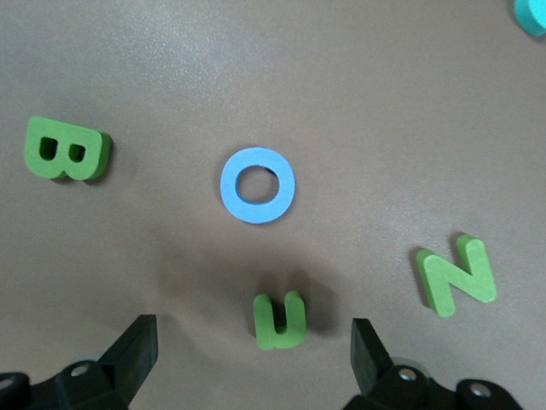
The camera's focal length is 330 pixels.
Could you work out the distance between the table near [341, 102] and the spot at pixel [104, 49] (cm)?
10.5 cm.
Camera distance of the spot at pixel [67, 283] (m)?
0.153 m.
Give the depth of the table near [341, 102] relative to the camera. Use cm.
14.6 cm.
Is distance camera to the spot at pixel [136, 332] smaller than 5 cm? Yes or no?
No.
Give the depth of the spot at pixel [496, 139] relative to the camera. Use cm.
15.0 cm.
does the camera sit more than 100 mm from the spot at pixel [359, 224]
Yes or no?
Yes.
